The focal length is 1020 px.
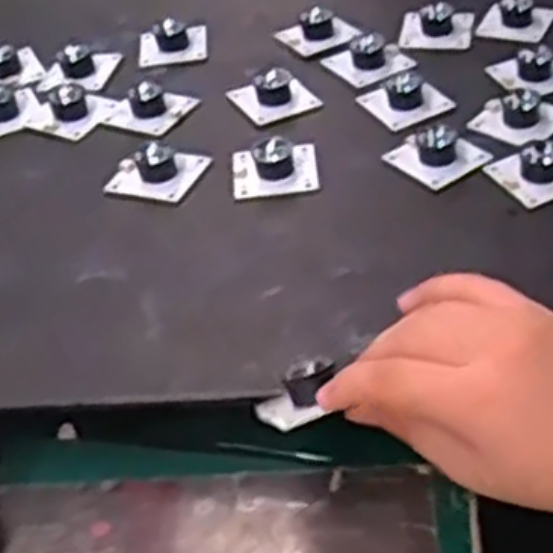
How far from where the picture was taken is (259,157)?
21.96 inches

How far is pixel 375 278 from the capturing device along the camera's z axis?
1.599ft

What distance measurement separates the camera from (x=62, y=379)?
460 millimetres

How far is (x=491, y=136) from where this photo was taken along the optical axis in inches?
22.29

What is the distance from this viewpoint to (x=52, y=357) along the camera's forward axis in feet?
1.549

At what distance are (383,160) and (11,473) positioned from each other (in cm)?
24.9

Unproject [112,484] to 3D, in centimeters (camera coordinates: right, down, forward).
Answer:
(-7.2, 9.2, 45.5)

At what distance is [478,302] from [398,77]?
0.831 feet

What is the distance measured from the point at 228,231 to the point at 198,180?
0.048m

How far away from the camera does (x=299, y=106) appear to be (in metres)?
0.616

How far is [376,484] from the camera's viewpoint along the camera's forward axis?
430mm

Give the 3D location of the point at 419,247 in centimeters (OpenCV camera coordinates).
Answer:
(7.0, -1.4, 49.7)

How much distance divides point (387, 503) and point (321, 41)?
0.349 meters

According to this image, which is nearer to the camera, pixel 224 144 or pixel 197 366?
pixel 197 366

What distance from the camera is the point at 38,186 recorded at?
1.898ft

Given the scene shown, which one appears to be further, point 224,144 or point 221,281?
point 224,144

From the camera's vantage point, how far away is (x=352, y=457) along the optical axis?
439 mm

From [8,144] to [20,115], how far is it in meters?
0.026

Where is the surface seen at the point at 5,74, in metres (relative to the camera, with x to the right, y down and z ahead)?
(-0.167, -0.124, 0.679)

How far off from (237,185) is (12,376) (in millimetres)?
162
